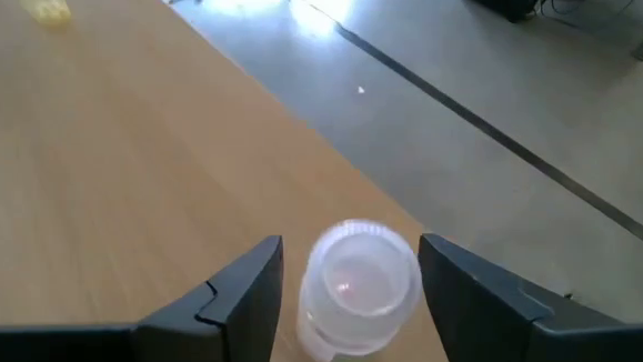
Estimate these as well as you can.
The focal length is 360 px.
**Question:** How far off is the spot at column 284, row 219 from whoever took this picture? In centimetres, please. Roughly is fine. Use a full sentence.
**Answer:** The spot at column 284, row 219 sits 17 centimetres from the camera.

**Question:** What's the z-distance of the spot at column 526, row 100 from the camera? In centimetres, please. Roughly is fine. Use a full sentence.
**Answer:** The spot at column 526, row 100 sits 178 centimetres from the camera.

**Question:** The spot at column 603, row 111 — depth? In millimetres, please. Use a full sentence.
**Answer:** Measured from the camera, the spot at column 603, row 111 is 1783 millimetres away.

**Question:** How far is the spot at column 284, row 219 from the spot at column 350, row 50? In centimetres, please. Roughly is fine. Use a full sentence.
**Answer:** The direct distance between the spot at column 284, row 219 and the spot at column 350, row 50 works out to 187 centimetres.

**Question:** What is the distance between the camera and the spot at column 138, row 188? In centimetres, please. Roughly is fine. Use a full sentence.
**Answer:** The estimated depth of the spot at column 138, row 188 from the camera is 17 centimetres.

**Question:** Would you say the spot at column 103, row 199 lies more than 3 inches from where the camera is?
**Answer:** Yes

